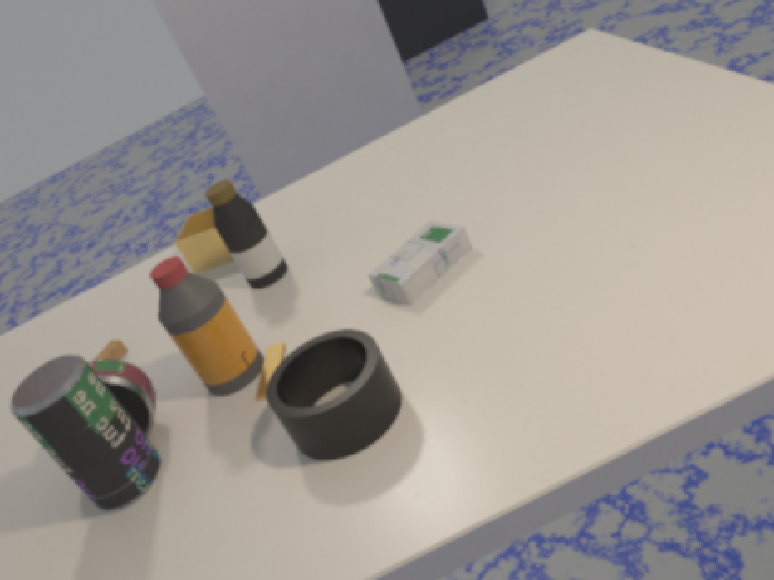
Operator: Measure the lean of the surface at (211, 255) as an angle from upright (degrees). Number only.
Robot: 0
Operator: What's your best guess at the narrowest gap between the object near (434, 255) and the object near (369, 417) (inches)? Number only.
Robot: 3.3
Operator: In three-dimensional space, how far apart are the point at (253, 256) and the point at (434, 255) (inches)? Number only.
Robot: 8.4
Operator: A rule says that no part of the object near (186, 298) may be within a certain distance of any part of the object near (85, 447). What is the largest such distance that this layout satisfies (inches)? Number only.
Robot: 2.8
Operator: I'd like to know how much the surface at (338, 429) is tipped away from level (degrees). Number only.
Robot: 90
